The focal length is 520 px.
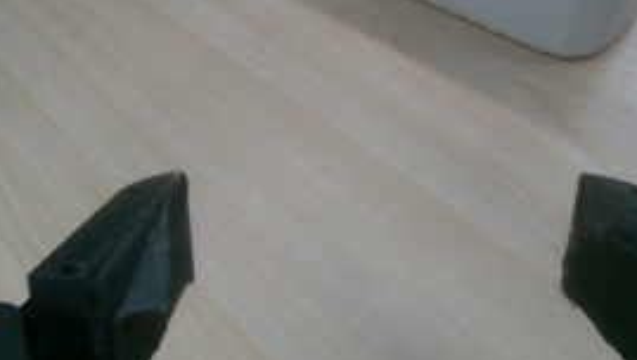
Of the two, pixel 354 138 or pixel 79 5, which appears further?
pixel 79 5

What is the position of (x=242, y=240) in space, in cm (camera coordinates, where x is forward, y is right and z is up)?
(18.8, -2.7, -2.2)

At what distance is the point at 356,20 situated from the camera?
0.255m

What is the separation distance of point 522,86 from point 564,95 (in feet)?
0.057

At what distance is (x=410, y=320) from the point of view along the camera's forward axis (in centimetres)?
16.2

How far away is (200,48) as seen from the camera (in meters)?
0.256

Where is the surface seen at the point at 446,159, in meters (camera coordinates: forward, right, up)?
(0.197, 0.049, 0.008)

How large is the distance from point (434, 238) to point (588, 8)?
0.109m

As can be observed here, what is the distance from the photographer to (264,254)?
7.20 inches

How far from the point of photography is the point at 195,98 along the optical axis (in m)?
0.236

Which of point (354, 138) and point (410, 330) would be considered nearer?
point (410, 330)

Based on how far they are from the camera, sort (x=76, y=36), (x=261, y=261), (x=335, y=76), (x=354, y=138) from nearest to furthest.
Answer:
(x=261, y=261), (x=354, y=138), (x=335, y=76), (x=76, y=36)

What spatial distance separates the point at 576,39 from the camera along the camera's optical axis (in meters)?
0.207

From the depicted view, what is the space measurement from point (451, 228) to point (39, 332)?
140 mm

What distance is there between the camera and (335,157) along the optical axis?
8.06 inches

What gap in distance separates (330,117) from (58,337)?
163 mm

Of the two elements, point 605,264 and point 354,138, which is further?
point 354,138

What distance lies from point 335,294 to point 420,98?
0.311 ft

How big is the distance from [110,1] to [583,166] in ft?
0.851

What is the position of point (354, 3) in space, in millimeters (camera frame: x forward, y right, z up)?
(263, 19, 91)

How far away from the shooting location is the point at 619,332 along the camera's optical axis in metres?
0.083

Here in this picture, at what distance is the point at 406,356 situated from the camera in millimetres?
156

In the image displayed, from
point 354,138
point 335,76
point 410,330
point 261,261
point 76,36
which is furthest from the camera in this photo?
point 76,36
